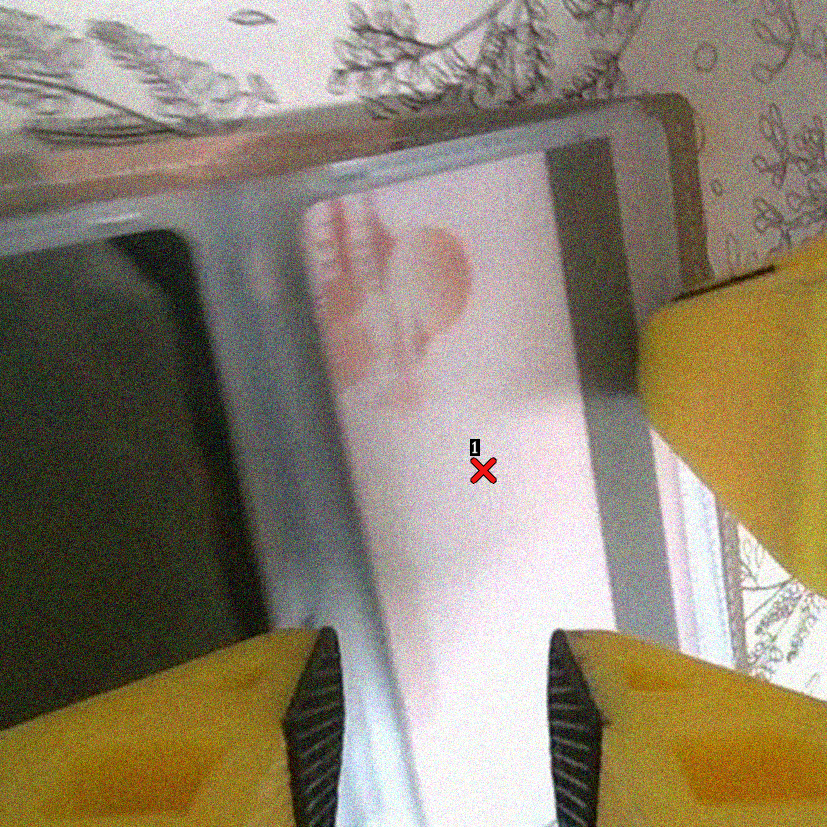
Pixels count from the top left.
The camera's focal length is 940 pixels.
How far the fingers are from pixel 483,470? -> About 3.0 cm.
